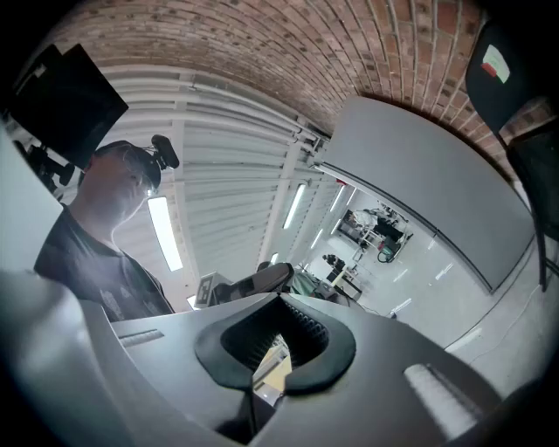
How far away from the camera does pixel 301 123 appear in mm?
1914

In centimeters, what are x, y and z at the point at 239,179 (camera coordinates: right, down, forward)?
(-63.9, -78.8, 200.8)

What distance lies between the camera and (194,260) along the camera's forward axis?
2.046 meters

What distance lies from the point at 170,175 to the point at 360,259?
4184mm

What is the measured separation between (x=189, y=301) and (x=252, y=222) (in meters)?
2.061

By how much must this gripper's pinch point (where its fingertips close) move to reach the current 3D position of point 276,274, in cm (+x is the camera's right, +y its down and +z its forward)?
(0.2, 1.5, 8.3)

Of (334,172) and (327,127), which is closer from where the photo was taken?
(334,172)

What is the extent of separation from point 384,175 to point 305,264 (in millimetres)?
3700

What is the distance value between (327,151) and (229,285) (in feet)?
2.999

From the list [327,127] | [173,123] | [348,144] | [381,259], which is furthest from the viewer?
[381,259]

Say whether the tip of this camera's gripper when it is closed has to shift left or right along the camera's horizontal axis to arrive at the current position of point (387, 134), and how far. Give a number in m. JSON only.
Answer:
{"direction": "right", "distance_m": 0.586}

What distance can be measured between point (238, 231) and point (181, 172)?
1.575m

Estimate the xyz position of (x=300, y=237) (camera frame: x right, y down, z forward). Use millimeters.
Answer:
(606, 281, 3907)

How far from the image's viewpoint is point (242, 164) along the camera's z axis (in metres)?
1.886

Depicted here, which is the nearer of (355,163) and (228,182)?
(355,163)

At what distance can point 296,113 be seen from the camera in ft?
5.184

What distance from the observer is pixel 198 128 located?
3.881 ft

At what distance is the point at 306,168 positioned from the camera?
2842mm

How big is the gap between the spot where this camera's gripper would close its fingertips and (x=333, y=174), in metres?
0.857

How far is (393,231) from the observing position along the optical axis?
2537 mm

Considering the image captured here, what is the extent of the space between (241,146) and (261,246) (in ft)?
7.928

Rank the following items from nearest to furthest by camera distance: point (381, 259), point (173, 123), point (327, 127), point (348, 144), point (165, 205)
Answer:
point (348, 144), point (173, 123), point (165, 205), point (327, 127), point (381, 259)

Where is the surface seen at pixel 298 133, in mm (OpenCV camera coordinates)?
(276, -1417, 1713)

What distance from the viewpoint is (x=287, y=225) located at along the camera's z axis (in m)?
3.241

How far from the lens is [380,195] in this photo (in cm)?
62.7

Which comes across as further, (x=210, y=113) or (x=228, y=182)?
(x=228, y=182)

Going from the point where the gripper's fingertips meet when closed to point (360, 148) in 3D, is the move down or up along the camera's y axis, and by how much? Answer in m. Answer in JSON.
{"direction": "up", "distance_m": 0.515}
